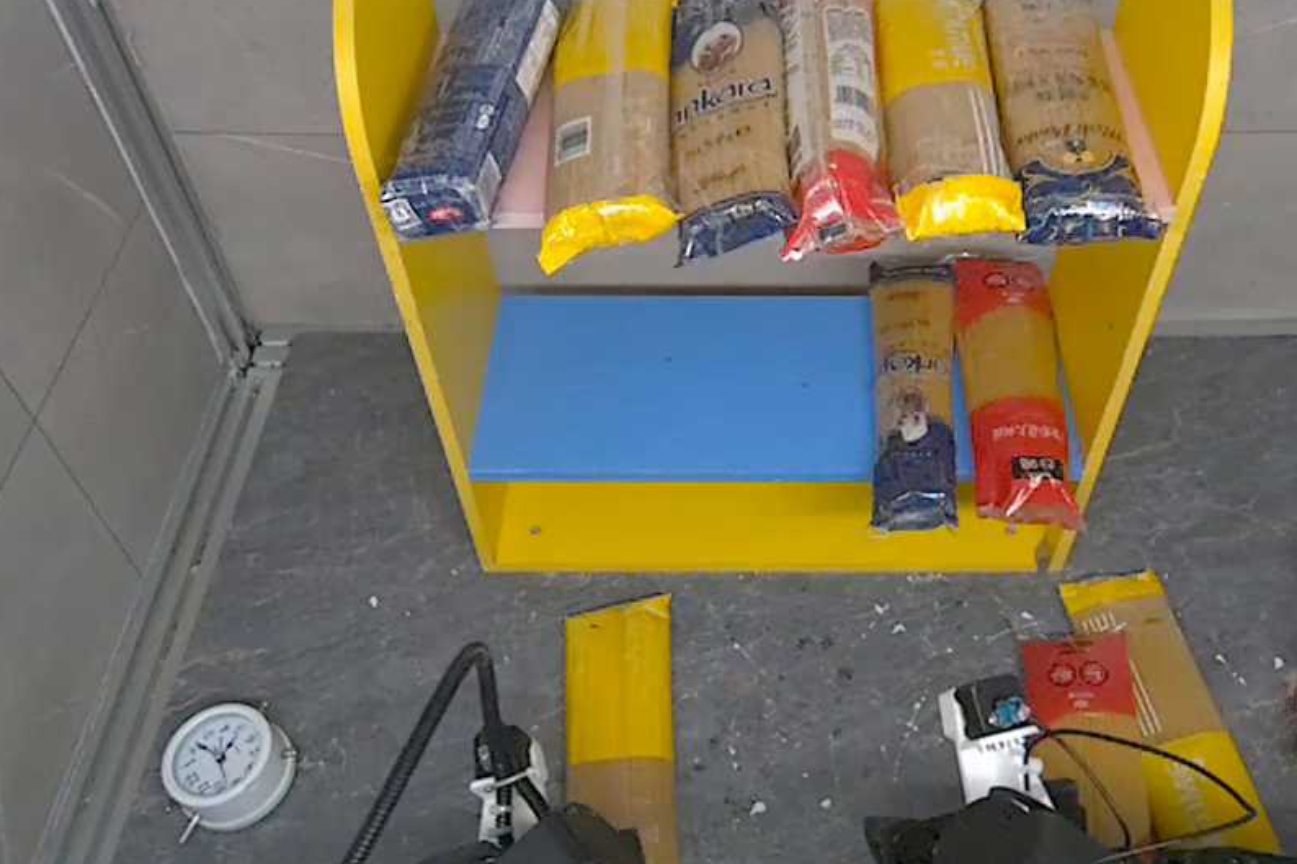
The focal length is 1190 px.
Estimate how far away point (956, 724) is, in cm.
68.7
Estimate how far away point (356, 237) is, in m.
0.747
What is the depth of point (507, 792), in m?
0.725
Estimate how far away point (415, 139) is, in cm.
71.3
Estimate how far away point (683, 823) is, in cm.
90.0
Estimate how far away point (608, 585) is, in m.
1.037
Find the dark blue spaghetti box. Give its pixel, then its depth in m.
(482, 62), 0.754 m
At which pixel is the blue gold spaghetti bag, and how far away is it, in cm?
(917, 489), 88.1 cm
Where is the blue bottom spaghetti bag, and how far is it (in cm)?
(1078, 159), 71.1 cm
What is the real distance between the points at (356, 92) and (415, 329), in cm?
18.1
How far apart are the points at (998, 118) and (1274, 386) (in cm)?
57.9
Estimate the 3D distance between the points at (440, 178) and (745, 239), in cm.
18.0
